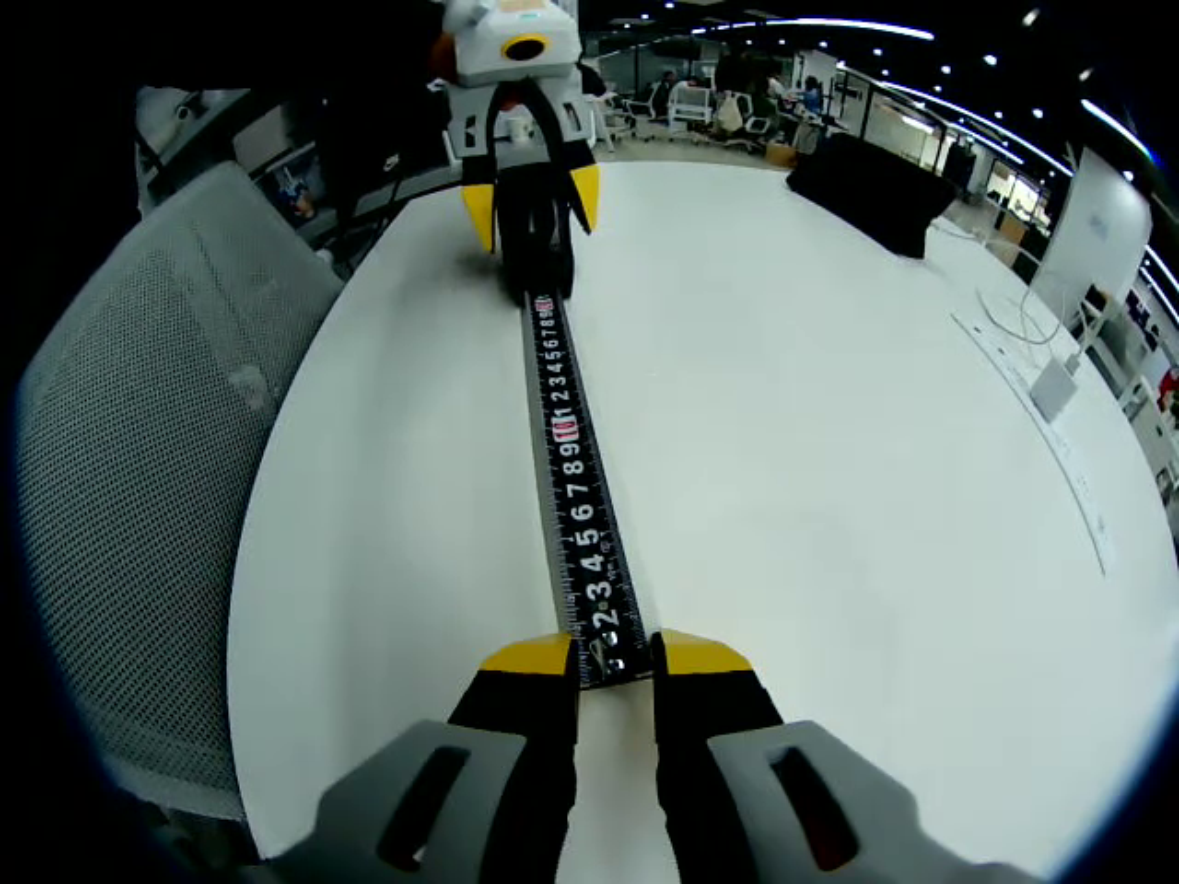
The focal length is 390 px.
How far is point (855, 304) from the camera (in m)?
0.25
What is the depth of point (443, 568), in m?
0.14
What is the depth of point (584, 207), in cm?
21.9
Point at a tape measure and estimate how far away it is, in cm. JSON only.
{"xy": [586, 560], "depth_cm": 13.6}
